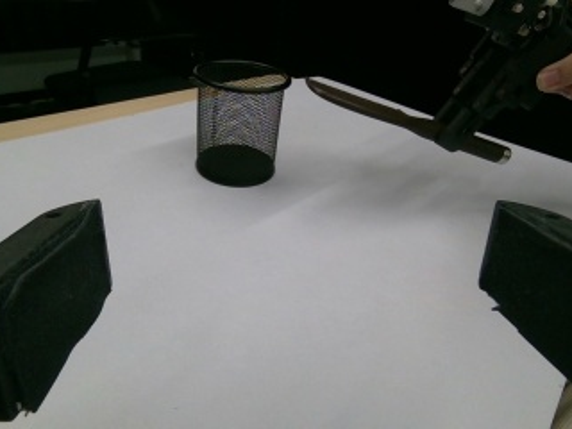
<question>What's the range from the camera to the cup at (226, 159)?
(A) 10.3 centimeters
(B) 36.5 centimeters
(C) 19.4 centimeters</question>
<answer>B</answer>
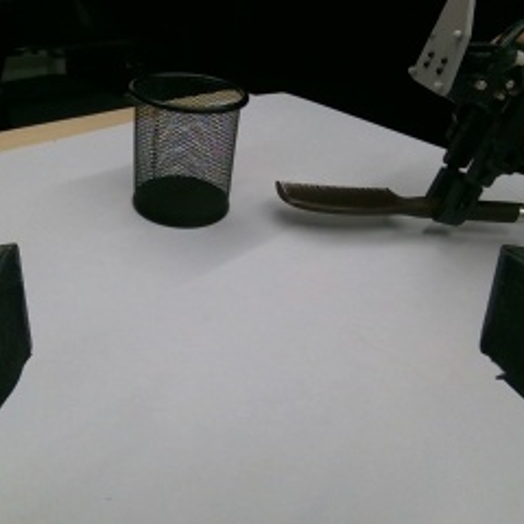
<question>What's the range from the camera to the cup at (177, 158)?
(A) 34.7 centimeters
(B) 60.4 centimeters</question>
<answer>A</answer>
